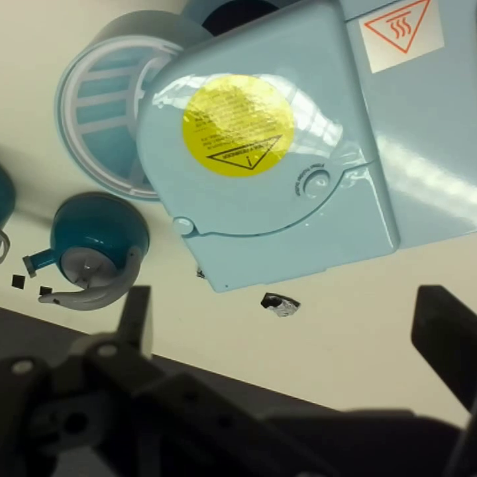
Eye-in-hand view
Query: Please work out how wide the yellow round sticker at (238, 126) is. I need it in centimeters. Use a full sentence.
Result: The real-world width of the yellow round sticker at (238, 126) is close to 6.5 cm.
